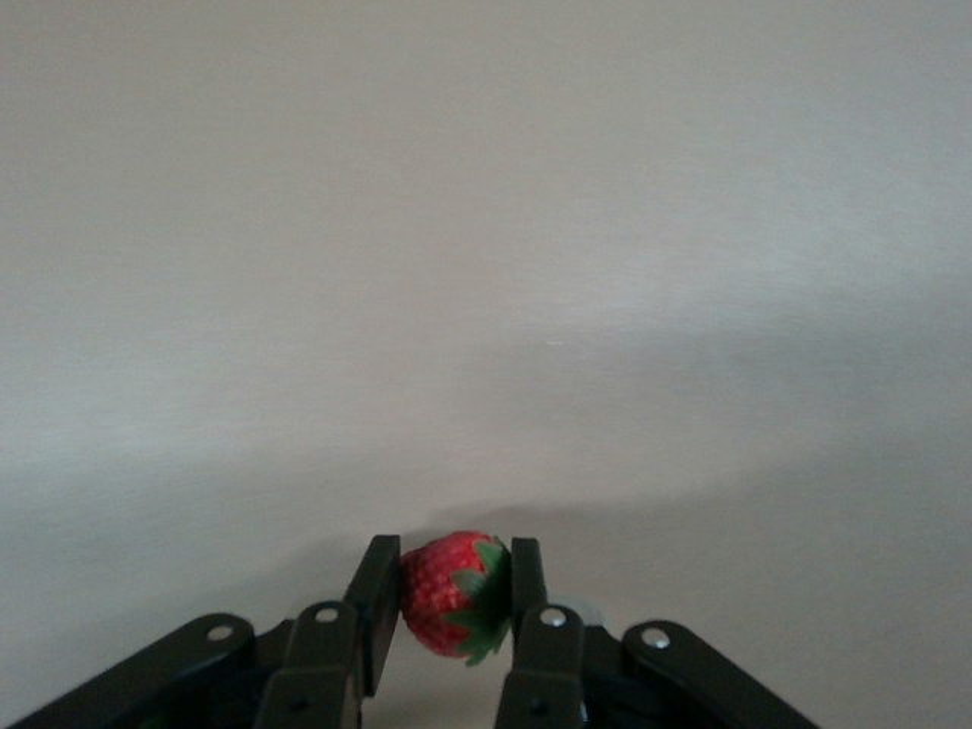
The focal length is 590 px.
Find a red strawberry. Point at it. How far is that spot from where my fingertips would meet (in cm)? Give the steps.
Where the fingertips would meet: pixel (453, 593), depth ≈ 16.4 cm
Red strawberry: pixel (445, 591), depth ≈ 14.6 cm
Forward = object depth − fingertip depth = 14.6 − 16.4 = -1.8 cm
Right of the fingertips ≈ -0.1 cm
Down from the fingertips ≈ -0.8 cm
Distance = √(forward² + right² + down²) = √((-1.8)² + (-0.1)² + (-0.8)²) = 2.0 cm
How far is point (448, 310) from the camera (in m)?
0.193
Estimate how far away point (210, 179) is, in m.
0.190
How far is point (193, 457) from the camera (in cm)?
18.5
